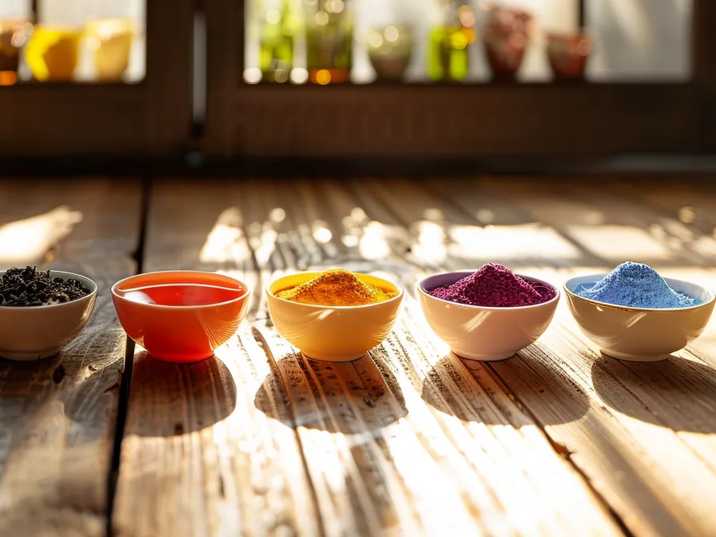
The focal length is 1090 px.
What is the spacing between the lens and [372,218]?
6.33 feet

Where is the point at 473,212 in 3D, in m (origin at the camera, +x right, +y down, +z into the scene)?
(0.21, -0.10, 2.01)

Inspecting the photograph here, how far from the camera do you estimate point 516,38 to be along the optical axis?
8.47 ft

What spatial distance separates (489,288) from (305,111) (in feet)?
5.12

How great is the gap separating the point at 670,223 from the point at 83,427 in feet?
4.38

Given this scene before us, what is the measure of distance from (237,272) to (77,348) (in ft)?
1.36

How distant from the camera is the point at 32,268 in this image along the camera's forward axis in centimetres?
100

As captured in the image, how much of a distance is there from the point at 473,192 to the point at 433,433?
4.84ft

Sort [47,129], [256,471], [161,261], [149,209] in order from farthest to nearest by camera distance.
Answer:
[47,129]
[149,209]
[161,261]
[256,471]

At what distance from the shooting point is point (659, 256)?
5.30 feet

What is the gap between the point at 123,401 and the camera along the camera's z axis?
894 mm

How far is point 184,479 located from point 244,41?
1.84 meters

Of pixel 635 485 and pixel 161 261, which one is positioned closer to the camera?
pixel 635 485

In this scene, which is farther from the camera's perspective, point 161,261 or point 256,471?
point 161,261

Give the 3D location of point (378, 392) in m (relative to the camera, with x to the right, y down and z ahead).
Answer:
(0.02, 0.11, 0.94)

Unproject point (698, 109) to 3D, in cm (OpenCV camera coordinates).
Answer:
(79, -37, 266)

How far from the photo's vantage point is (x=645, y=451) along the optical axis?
2.72 feet

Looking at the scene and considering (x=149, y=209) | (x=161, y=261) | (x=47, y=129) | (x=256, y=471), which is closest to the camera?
(x=256, y=471)

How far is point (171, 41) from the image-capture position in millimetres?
2434

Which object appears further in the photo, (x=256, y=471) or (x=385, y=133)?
(x=385, y=133)

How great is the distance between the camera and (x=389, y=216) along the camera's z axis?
6.39 feet

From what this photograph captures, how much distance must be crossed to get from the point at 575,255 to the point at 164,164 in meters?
1.19

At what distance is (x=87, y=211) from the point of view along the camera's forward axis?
75.7 inches
